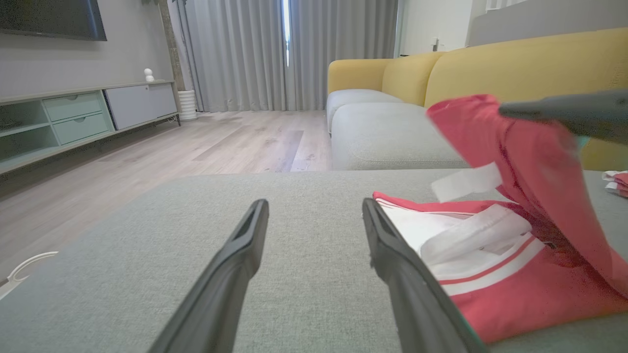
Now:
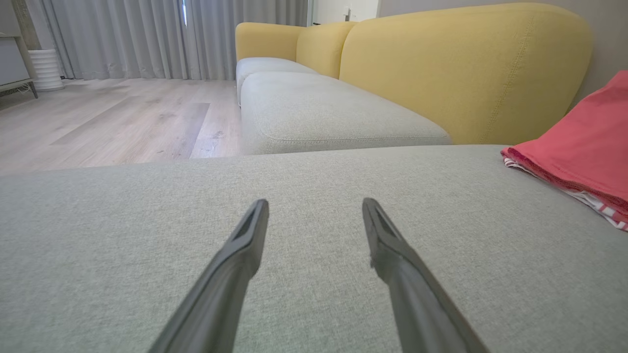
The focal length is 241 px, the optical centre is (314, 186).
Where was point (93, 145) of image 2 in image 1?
[220, 162]
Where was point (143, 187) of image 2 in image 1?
[289, 184]
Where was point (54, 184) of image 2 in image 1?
[238, 180]
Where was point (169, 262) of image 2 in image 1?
[314, 220]
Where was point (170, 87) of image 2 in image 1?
[272, 117]
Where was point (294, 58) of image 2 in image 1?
[380, 88]
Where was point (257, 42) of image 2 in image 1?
[347, 76]
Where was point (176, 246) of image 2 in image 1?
[316, 213]
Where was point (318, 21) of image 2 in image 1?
[405, 53]
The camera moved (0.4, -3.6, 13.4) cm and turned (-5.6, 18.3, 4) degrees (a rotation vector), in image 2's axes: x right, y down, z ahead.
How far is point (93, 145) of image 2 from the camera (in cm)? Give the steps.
Match in image 1: (220, 162)
Lens distortion: too large to triangulate
Estimated depth ≈ 117.6 cm
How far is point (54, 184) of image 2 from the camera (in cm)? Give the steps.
Match in image 1: (238, 180)
Lens distortion: too large to triangulate
Estimated depth ≈ 25.0 cm
